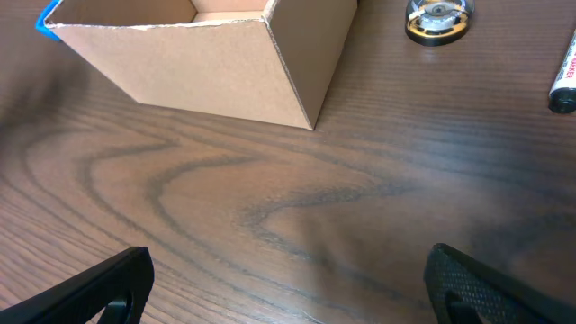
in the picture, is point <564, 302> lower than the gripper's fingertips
yep
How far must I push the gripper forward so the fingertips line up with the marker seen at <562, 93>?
approx. 10 cm
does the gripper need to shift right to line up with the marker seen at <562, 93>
yep
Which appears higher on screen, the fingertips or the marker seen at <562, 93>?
the marker seen at <562, 93>
